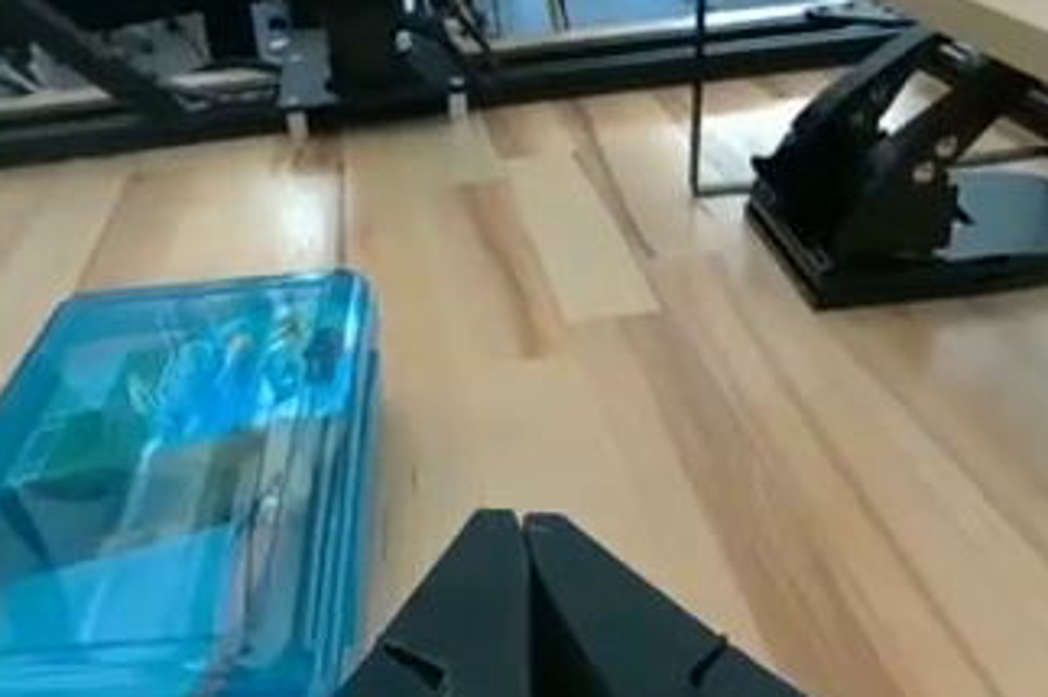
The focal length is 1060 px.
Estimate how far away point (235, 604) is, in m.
0.248
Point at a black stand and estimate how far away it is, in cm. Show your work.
Position in the image: (897, 231)
Endpoints: (846, 76), (979, 292)
Size in pixels = sqrt((979 - 846)**2 + (292 - 76)**2) = 254 px
True size ~ 11.3 cm
Distance from the camera = focal length * true size / size in pixels = 1060 * 11.3 / 254 = 47.2 cm
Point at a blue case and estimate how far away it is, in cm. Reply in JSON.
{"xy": [102, 627], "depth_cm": 24.7}
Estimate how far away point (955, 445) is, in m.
0.352
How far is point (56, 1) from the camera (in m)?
0.927
